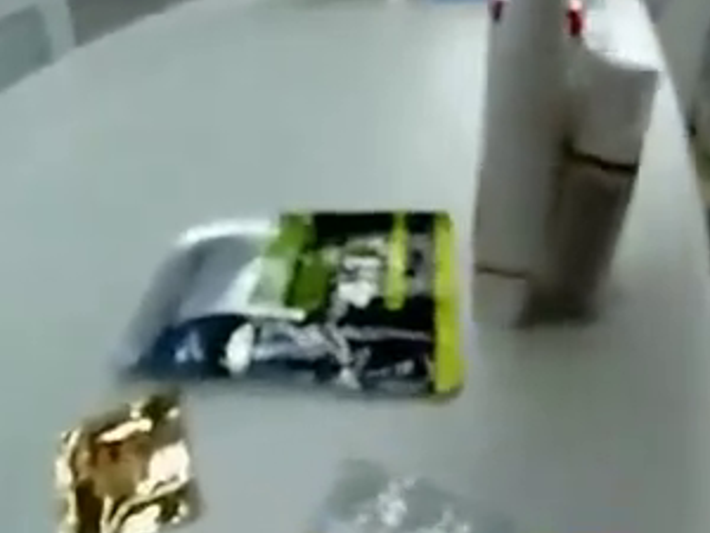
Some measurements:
Input: I want to know how far the green-and-silver pouch located at (x=318, y=302) is from the surface at (x=247, y=387). Roughly is fine. Use a full sentence.
Output: A string stretched from the green-and-silver pouch located at (x=318, y=302) to the surface at (x=247, y=387) would measure 5 cm.
Input: Compute the depth of the gold packet in camera coordinates. Roughly is fine. Use a full sentence.
Output: The distance from the camera to the gold packet is 17 cm.
